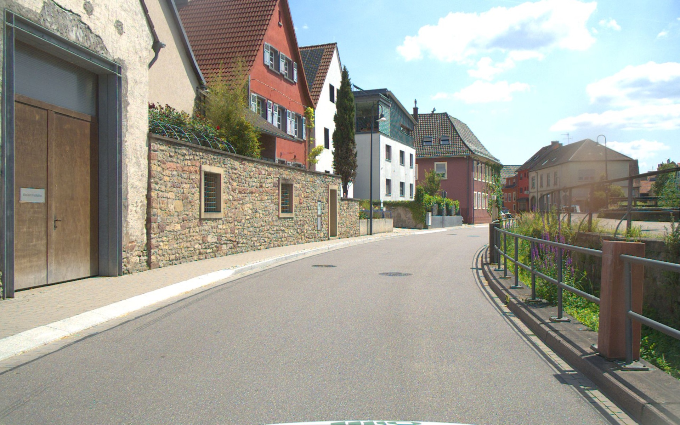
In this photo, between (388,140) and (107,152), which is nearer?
(107,152)

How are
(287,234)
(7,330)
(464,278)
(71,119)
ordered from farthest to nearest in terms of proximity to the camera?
(287,234)
(464,278)
(71,119)
(7,330)

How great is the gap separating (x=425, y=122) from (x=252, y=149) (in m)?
51.0

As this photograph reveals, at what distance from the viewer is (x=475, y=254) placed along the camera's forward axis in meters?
21.2

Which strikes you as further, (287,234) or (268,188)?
(287,234)

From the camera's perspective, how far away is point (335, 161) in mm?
29970

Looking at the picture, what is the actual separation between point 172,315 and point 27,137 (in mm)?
4109

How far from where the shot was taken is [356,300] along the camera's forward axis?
1000cm

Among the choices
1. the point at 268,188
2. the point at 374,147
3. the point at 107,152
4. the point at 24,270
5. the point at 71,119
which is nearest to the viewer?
the point at 24,270

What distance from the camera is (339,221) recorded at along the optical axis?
2744 cm

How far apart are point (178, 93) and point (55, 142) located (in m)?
9.39

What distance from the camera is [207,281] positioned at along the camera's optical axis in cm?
1197

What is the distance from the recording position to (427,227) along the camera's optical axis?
4548cm

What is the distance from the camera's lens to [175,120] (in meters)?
15.9

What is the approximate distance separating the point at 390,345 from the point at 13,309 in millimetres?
5395

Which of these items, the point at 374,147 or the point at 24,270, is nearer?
the point at 24,270

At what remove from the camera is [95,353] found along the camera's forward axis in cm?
612

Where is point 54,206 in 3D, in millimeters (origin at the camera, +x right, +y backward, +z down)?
(-5304, -10419, -42)

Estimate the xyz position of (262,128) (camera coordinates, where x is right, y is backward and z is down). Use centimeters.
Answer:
(-308, -2123, -286)

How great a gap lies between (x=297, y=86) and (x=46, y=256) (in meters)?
21.0

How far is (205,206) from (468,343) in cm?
1081

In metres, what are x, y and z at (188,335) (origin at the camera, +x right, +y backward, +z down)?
(-1.91, -6.97, 1.47)

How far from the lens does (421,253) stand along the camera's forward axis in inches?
826
